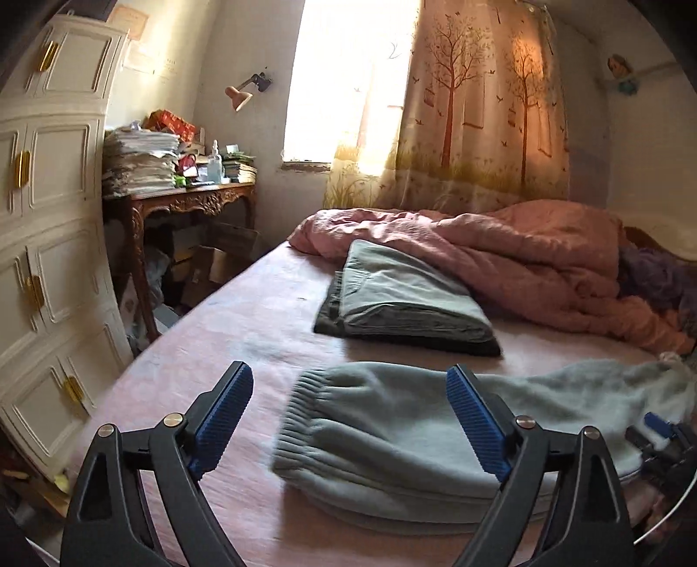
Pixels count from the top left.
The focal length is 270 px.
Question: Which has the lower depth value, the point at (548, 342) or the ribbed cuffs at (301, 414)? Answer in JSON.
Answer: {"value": "ribbed cuffs at (301, 414)"}

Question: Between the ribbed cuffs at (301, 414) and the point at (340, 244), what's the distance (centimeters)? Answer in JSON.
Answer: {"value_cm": 56.2}

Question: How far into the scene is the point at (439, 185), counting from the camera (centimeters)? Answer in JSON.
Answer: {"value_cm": 132.6}

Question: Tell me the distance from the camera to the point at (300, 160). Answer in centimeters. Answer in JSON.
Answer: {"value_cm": 134.3}

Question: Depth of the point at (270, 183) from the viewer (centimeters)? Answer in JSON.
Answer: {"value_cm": 140.6}

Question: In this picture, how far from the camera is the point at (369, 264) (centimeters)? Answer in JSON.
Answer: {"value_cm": 53.7}

